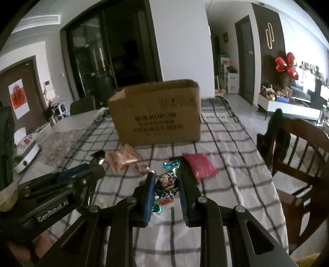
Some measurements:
Tell me the depth offset from the pink pack at pixel 199,165 to the cardboard box at pixel 158,115. Use centimetres. Answer in JSON.
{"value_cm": 5.7}
Distance of the foil-wrapped candy at pixel 167,182 from the lens? Use centimetres. Answer in JSON.
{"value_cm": 10.7}
What's the as-the-crow-flies distance from the foil-wrapped candy at pixel 167,182 to the surface at 87,143? Use centimetres. Answer in JSON.
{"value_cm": 45.2}
Kindly provide the distance between the pink pack at pixel 199,165 and the cardboard box at pixel 158,115. Use centimetres. Answer in JSON.
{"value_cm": 15.1}
Relative to the camera, is the surface at 119,196 nearer than the surface at 171,156? Answer in JSON.
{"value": true}
What is the depth value of the peach-coloured bag at pixel 123,159? Use centimetres. Answer in JSON.
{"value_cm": 28.8}
Would you say the surface at 100,135 or the small wrapped sweet at pixel 144,169 is farther from the camera? Answer in JSON.
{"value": "surface at 100,135"}
How far is the surface at 218,172 from me, looking through this camera? Use centimetres. Answer in JSON.
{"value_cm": 24.6}
